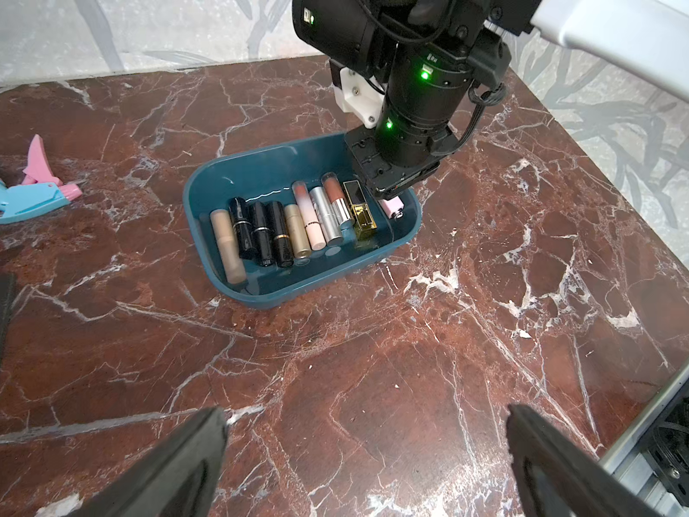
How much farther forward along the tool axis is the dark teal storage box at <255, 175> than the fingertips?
296 mm

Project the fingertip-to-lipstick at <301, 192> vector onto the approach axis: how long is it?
312 mm

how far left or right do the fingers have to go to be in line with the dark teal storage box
Left 132 mm

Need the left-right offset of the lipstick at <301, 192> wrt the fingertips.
Left 81 mm

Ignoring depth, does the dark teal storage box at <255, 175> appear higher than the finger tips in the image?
Yes

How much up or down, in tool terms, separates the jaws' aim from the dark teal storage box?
Up 12 mm

